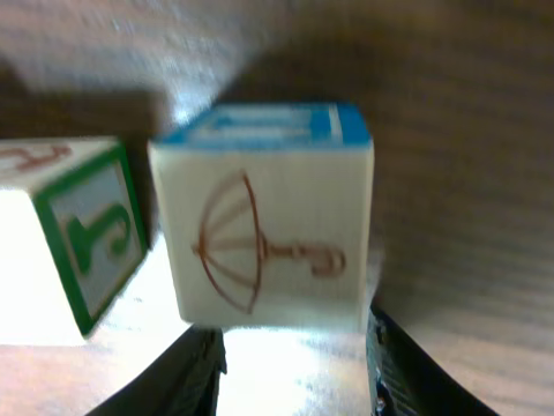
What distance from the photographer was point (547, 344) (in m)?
0.092

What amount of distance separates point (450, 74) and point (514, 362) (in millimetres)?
77

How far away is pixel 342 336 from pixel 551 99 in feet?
0.231

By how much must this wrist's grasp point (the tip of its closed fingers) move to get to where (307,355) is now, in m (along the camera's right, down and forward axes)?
(0.006, 0.005, 0.006)

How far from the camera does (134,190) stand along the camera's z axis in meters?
0.084

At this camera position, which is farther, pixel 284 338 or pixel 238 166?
pixel 284 338

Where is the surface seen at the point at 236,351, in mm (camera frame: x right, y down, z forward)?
(-11, 39, 103)

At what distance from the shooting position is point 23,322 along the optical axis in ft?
0.214

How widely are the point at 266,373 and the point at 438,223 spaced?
6.3cm

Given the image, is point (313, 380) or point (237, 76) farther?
point (313, 380)

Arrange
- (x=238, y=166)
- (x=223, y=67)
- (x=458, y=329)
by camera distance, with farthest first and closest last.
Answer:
1. (x=458, y=329)
2. (x=223, y=67)
3. (x=238, y=166)

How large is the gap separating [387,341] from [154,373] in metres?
0.049

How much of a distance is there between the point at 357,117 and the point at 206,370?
64 millimetres

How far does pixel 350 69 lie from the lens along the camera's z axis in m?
0.070

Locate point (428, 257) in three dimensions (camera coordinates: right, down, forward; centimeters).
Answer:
(3.5, 1.1, 8.5)

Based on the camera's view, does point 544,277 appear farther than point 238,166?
Yes

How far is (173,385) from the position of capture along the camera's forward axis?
0.066 meters

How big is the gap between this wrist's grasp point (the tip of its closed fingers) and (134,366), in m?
0.048

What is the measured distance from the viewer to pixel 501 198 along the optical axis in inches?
3.03

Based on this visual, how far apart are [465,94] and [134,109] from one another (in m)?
0.065

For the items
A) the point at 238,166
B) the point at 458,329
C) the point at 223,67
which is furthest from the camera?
the point at 458,329

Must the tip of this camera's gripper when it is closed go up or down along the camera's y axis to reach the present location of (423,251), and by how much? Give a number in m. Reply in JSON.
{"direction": "up", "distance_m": 0.025}

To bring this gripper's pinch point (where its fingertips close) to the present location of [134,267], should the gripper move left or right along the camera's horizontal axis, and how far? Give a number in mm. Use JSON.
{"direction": "left", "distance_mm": 34}

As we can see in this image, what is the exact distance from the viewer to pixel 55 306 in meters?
0.063

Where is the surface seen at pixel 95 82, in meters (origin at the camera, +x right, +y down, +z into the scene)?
(-0.036, -0.025, 0.075)

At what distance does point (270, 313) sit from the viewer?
5.9 cm

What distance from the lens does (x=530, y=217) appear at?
7.8 centimetres
